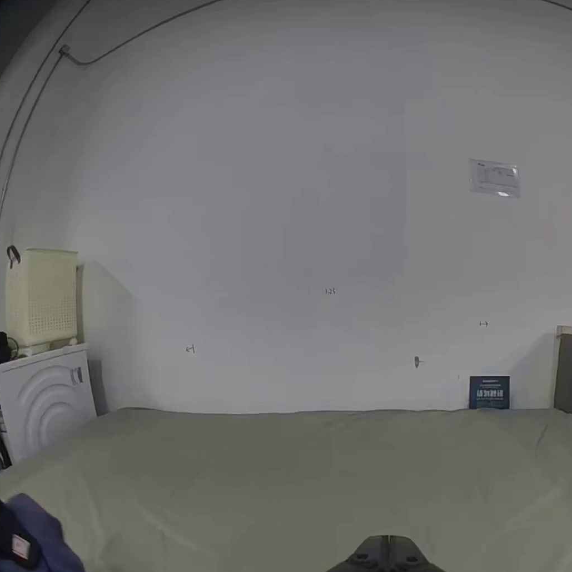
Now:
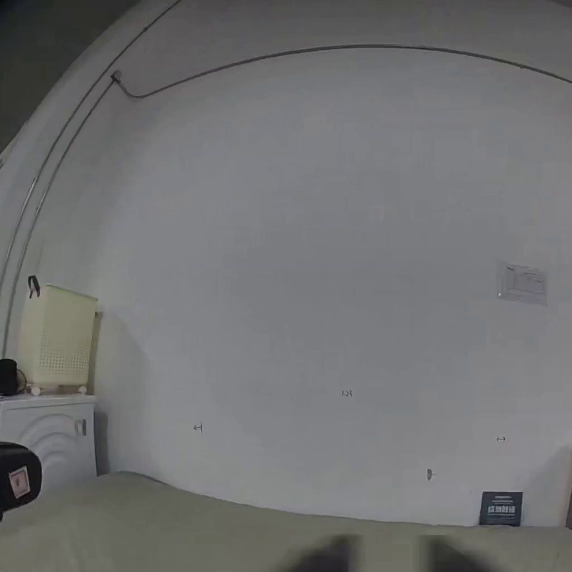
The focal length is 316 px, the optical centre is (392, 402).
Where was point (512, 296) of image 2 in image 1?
[484, 189]
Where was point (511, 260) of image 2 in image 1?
[481, 157]
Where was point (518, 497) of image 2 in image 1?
[505, 381]
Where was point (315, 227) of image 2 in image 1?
[284, 143]
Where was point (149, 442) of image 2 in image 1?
[144, 375]
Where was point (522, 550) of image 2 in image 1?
[512, 427]
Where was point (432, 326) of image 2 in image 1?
[407, 220]
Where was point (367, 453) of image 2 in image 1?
[354, 346]
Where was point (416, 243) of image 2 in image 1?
[384, 147]
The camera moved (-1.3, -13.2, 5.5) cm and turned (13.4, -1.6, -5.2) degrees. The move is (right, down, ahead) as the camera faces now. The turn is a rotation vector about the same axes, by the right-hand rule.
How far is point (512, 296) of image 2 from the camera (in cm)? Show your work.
In image 1: (484, 189)
Lens distortion: too large to triangulate
Depth ≈ 116.3 cm
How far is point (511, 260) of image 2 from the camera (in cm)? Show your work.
In image 1: (481, 157)
Lens distortion: too large to triangulate
Depth ≈ 115.8 cm
